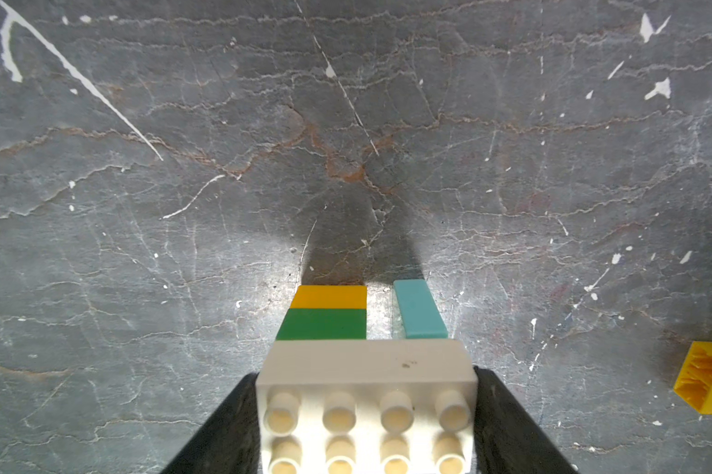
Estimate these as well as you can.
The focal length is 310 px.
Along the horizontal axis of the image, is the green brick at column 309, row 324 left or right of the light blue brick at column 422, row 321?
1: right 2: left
2

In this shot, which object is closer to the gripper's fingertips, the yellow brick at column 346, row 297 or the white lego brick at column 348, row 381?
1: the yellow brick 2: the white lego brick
2

